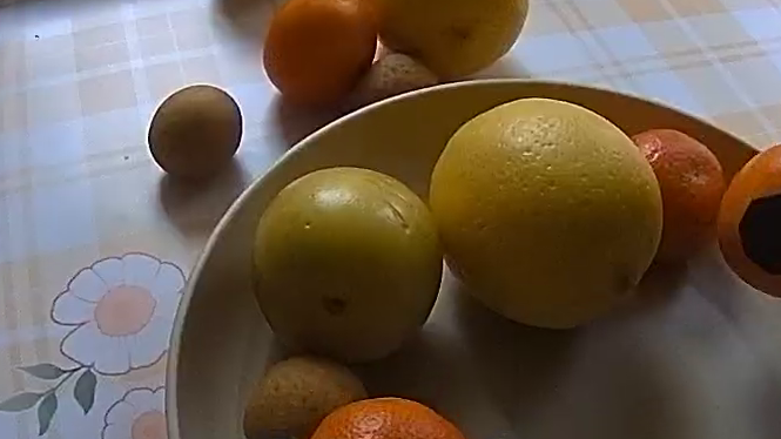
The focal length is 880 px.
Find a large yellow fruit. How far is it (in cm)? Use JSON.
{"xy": [547, 203], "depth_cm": 20.2}
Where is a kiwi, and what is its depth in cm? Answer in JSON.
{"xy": [195, 129], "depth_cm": 25.3}
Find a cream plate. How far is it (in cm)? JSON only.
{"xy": [716, 404], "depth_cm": 22.4}
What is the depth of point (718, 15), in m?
0.34
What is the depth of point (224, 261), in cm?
21.4
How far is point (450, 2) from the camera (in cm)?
27.0
